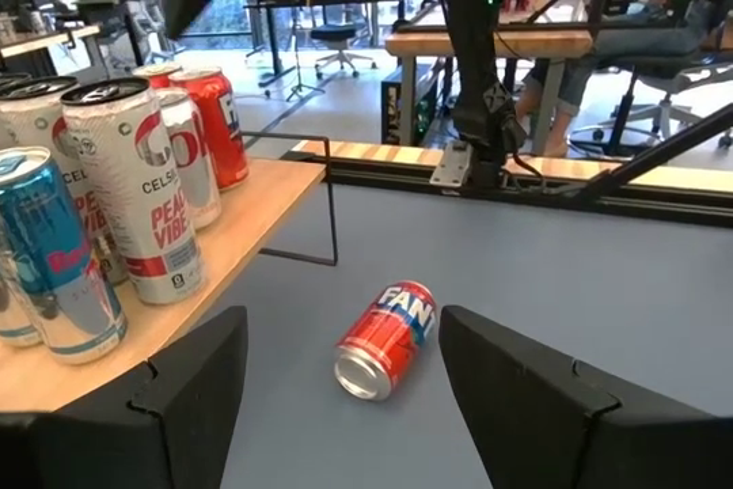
1. If I tell someone standing where the camera is to look left of the tall can at pixel <7, 189> to find the red can at pixel <207, 83>, is that correct advice?
A) yes
B) no
B
2. Of the statements the tall can at pixel <7, 189> is nearer or the red can at pixel <207, 83> is nearer, regarding closeness to the lens, which one is an error?
A) the tall can is nearer
B) the red can is nearer
B
3. Suppose this picture is shown in a mirrored, selfie-style preview. Does the tall can at pixel <7, 189> appear on the right or left side of the red can at pixel <207, 83>?
A) left
B) right
B
4. In a depth image where larger numbers mean farther from the camera, which would have the larger value, the tall can at pixel <7, 189> or the red can at pixel <207, 83>?
A) the tall can
B) the red can
B
